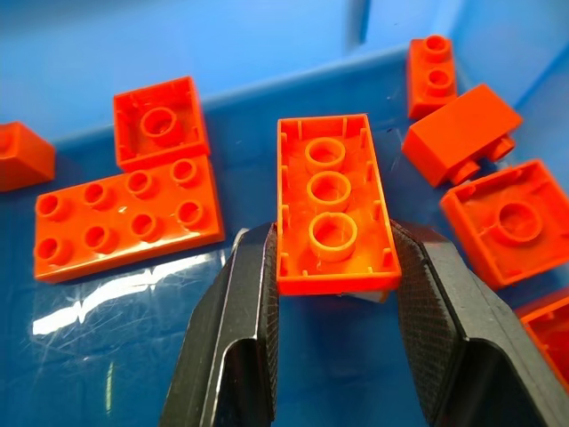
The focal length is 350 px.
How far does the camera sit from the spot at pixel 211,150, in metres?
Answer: The depth is 0.129 metres.
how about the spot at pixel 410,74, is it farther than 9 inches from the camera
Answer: no
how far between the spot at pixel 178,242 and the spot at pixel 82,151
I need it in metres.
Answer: About 0.060 metres apart.
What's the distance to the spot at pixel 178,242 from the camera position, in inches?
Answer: Depth: 4.4 inches.
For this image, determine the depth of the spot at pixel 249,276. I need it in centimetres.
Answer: That's 7.1 centimetres.
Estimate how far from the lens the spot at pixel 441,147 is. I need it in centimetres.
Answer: 11.0 centimetres, roughly.
